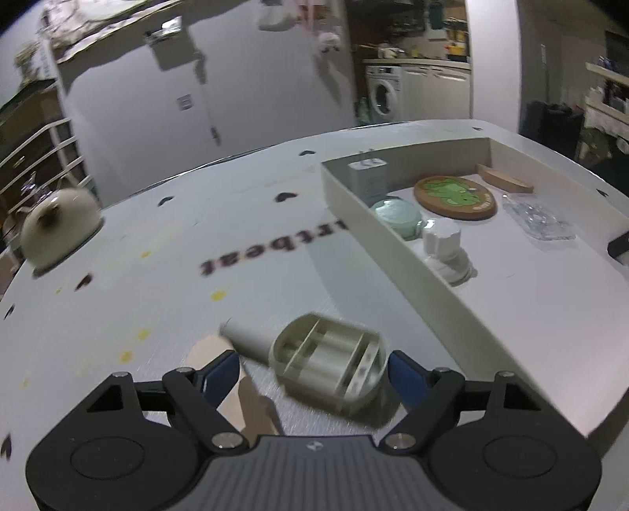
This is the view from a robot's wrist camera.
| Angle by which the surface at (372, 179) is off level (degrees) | 89 |
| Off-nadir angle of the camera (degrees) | 52 |
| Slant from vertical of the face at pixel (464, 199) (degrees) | 89 |
